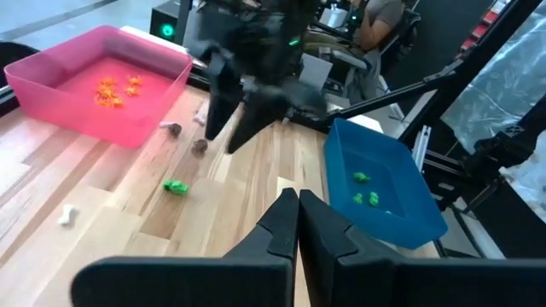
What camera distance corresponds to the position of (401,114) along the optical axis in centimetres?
336.3

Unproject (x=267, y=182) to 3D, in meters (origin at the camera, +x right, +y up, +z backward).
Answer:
(-0.013, -0.047, -0.476)

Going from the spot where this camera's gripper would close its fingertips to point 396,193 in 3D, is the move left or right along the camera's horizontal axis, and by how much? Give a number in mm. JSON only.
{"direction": "right", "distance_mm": 253}

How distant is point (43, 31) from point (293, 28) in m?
2.750

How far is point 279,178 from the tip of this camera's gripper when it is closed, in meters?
0.386

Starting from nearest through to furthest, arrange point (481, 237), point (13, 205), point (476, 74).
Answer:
point (13, 205) → point (476, 74) → point (481, 237)

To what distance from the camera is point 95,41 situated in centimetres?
53.0

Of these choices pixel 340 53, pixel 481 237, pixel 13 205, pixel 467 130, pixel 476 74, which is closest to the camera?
pixel 13 205

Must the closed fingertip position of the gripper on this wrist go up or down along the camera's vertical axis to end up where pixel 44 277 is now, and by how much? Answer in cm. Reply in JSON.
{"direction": "down", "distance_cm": 9.9}

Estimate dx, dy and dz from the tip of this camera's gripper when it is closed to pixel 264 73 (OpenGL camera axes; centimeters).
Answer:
(-2.0, 10.3, -17.2)

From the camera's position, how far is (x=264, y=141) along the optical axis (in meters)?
0.566

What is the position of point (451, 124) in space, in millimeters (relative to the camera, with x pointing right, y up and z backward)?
(1612, 288, -2496)

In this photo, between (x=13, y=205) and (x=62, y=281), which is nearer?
(x=62, y=281)

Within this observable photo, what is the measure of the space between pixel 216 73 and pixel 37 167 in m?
0.260

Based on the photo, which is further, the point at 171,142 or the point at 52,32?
the point at 52,32

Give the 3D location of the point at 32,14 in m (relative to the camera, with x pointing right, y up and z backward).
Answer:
(-2.008, 1.177, -2.275)

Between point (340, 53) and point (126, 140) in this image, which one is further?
point (340, 53)

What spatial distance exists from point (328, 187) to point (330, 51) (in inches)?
56.24

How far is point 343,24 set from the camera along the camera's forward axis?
172.6 cm

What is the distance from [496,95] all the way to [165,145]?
255.6cm

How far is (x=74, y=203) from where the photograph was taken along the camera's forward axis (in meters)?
0.329

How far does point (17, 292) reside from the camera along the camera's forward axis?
0.249 metres

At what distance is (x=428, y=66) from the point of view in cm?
313.9

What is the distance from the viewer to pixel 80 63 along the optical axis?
19.76 inches

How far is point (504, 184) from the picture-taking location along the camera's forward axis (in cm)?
200.2

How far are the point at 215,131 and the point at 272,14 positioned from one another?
0.460 ft

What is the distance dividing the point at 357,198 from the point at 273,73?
0.333 meters
